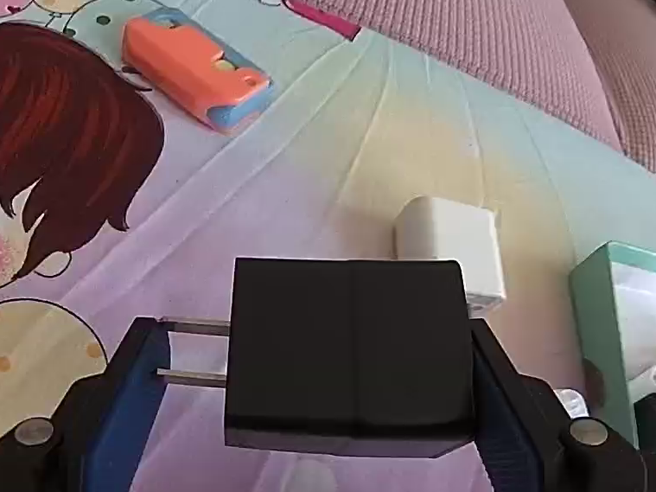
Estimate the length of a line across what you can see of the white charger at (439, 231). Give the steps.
Actual size ≈ 5.1 cm
Endpoints: (405, 206), (503, 278)
Size in the image = √((503 − 405)² + (278 − 206)²) = 122 px
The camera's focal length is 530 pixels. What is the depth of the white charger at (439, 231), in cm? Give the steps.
Depth = focal length × actual size / size in the image = 530 × 5.1 / 122 = 22.2 cm
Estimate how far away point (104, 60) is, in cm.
23.3
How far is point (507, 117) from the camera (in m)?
0.32
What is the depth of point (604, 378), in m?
0.20
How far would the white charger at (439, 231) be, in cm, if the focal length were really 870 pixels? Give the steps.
Depth = focal length × actual size / size in the image = 870 × 5.1 / 122 = 36.4 cm
